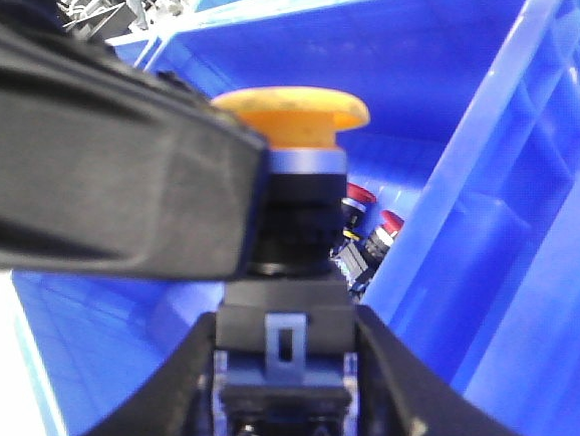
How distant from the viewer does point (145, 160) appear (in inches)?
3.41

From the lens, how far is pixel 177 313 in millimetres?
531

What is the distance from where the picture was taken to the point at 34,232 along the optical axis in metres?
0.076

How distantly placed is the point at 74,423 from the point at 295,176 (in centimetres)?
27.1

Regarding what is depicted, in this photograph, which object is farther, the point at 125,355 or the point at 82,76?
the point at 125,355

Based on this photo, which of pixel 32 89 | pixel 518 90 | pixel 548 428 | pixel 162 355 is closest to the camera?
pixel 32 89

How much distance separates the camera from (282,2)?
1.120 ft

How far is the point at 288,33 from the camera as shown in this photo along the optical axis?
35.5 cm

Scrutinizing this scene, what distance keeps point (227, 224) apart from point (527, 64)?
0.151 meters

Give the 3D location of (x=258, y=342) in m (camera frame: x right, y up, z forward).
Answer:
(-0.006, -0.024, 0.096)

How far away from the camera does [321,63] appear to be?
1.220 feet

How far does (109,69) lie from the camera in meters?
0.088

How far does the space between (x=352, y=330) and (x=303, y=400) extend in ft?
0.052

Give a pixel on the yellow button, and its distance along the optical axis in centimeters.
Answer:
(294, 113), 9.5 centimeters

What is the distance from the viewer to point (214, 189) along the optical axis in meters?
0.087

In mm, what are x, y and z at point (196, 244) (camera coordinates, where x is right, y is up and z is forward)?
(-16, -5, 85)

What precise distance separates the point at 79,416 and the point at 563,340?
27.8 cm

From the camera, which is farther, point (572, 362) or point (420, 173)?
point (420, 173)
